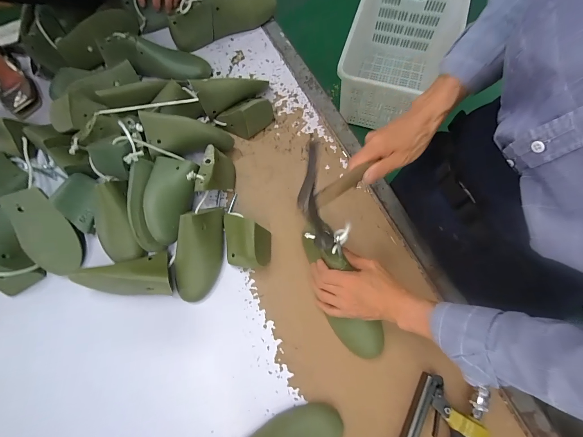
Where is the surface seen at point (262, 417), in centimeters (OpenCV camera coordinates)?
(-4.6, 31.6, 42.9)

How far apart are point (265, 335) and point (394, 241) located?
290 mm

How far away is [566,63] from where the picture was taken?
0.643ft

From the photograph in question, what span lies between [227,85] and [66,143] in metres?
0.354

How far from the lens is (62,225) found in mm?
505

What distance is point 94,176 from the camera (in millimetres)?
551

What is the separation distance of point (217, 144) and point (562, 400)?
1.912 feet

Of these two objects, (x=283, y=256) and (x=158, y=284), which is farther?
(x=283, y=256)

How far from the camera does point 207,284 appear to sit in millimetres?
477

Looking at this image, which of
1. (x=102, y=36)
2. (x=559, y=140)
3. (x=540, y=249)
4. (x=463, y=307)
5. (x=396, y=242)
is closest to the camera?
(x=559, y=140)

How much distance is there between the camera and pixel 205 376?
1.474 ft

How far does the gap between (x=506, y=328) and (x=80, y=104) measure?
2.482ft

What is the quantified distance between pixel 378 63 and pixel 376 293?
1.564m

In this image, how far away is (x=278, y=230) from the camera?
1.729 ft

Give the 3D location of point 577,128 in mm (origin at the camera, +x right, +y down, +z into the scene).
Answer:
(204, -64, 193)

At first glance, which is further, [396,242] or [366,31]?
[366,31]

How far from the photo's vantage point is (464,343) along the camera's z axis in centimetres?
29.9

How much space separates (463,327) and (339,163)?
35.7 centimetres

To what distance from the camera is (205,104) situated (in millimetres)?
559

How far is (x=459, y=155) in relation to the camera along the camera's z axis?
13.74 inches

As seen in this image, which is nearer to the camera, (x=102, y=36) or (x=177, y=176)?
(x=177, y=176)

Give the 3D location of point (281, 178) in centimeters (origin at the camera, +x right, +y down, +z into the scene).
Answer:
(-2.0, -8.2, 54.9)

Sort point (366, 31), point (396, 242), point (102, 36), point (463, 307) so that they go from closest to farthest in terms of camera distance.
point (463, 307) < point (396, 242) < point (102, 36) < point (366, 31)
